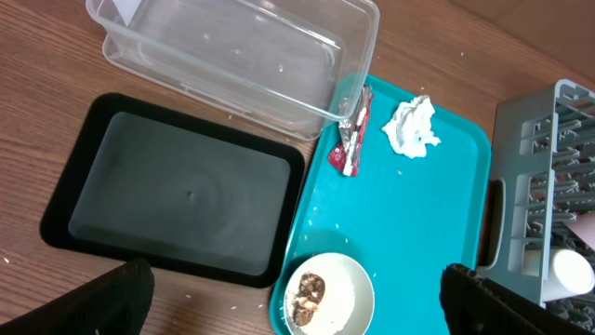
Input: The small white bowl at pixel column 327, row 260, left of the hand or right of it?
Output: Right, as far as I can tell.
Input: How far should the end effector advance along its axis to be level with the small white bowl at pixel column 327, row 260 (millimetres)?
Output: Estimated 240 mm.
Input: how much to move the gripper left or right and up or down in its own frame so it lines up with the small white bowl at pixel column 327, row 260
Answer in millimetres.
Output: You'd move 40 mm to the right and 217 mm down.
